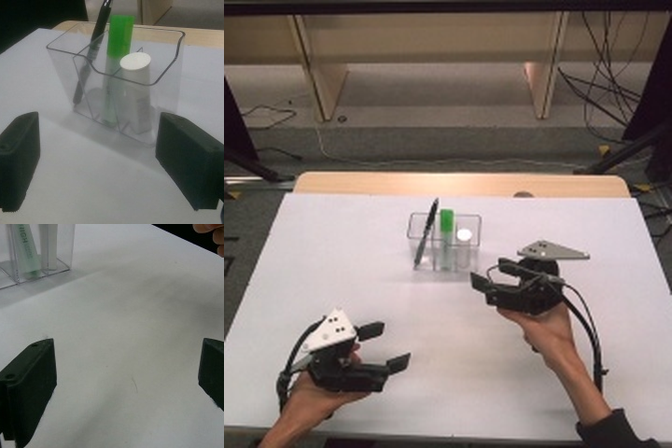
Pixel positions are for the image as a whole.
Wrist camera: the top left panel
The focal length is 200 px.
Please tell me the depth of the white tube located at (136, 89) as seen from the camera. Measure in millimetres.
174 mm.
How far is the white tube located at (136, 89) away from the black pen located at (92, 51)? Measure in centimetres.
7.9 cm.
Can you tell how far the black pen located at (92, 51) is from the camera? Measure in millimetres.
222 mm.
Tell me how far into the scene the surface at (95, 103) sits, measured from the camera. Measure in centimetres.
23.1 cm.
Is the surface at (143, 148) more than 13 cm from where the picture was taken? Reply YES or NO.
YES.
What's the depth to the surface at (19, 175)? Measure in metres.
0.066 m.
